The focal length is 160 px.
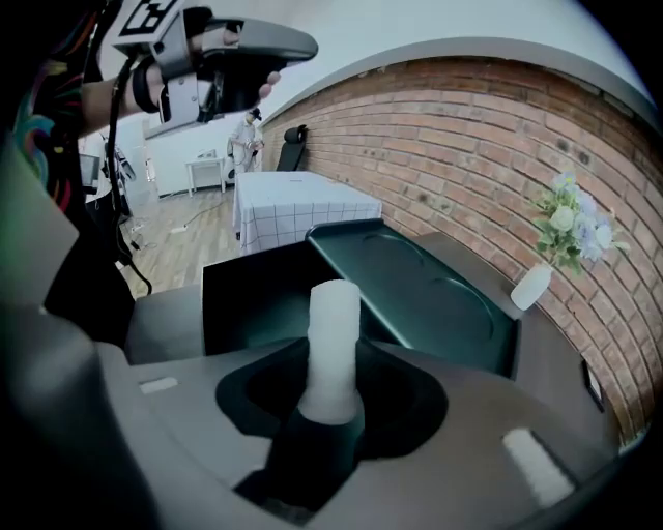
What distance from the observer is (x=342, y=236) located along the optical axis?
195 millimetres

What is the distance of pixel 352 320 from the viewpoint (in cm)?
10.1

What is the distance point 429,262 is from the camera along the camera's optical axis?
0.18 m

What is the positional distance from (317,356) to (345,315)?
1.27 inches

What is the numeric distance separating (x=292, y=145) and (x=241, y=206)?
46.82 inches

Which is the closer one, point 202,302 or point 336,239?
point 202,302

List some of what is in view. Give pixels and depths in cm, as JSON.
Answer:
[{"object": "small white cylinder", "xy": [334, 332], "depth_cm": 9.5}]

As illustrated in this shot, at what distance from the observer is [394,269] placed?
0.16m

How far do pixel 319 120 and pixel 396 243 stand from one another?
1.33 meters

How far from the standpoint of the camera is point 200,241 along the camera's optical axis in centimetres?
135.9

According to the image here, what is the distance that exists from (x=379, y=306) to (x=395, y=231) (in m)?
0.15

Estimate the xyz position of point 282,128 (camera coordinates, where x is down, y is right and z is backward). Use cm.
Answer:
(-178.0, -68.3, -162.8)

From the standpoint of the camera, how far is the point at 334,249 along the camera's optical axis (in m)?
0.17

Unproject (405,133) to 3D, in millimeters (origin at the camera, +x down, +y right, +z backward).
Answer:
(-539, 295, -499)

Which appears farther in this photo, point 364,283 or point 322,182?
point 322,182

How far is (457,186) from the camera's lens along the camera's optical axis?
0.41 m

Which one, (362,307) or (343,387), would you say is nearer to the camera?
(343,387)

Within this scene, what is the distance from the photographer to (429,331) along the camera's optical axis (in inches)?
3.93
